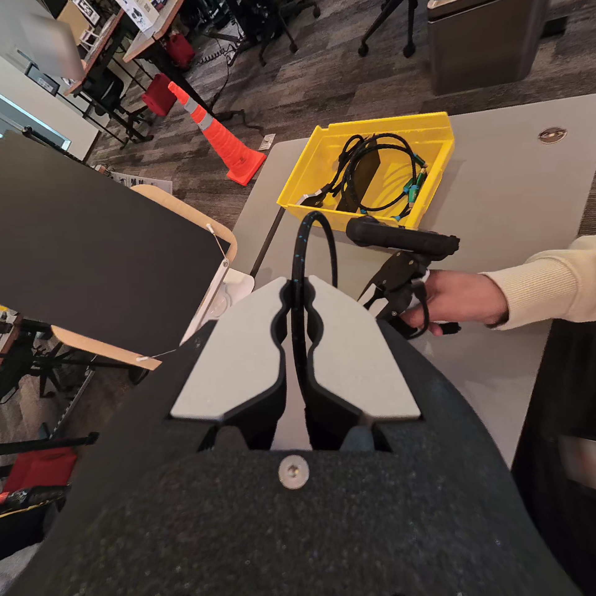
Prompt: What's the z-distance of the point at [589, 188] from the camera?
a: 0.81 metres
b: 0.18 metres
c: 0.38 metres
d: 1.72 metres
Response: c

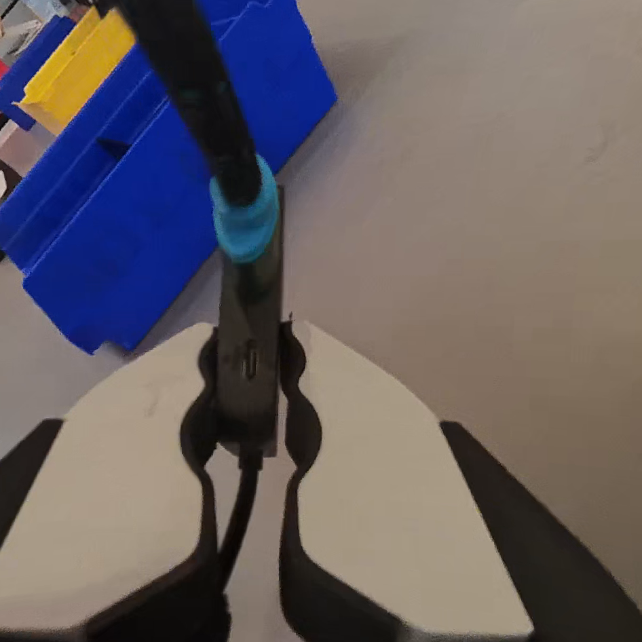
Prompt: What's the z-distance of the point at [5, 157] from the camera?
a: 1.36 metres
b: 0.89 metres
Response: a

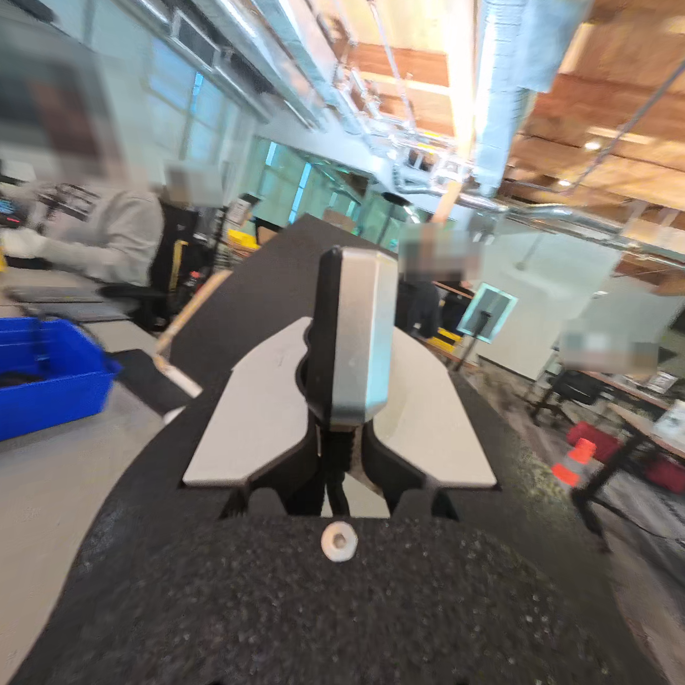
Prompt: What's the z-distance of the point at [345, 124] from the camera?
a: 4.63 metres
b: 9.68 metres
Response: a

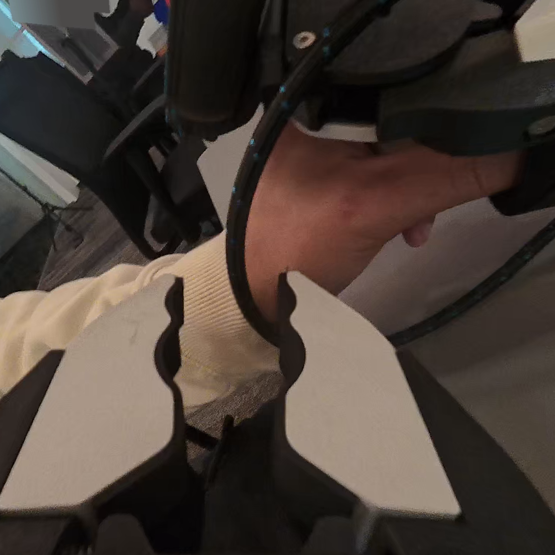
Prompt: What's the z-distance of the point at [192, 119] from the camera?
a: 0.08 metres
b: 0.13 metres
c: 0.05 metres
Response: b

